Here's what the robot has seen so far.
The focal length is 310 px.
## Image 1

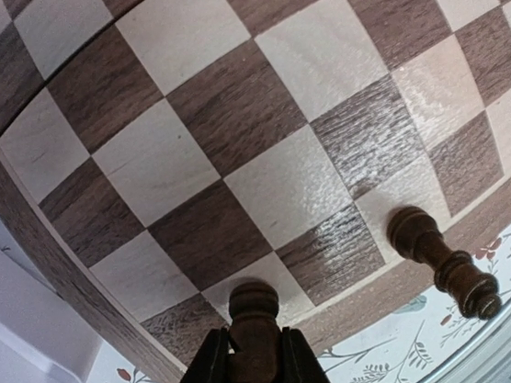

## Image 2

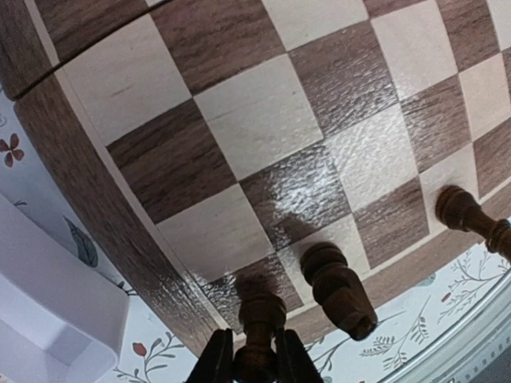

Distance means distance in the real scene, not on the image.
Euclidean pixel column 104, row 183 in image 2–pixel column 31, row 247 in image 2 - 0.053m
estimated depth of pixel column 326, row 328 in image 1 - 0.114m
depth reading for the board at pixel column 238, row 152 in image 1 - 0.091m
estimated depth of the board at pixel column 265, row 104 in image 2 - 0.090m
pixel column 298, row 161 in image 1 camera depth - 0.093m
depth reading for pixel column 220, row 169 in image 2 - 0.095m
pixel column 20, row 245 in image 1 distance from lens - 0.098m
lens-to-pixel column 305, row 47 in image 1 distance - 0.083m
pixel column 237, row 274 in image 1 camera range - 0.104m
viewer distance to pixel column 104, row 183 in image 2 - 0.091m
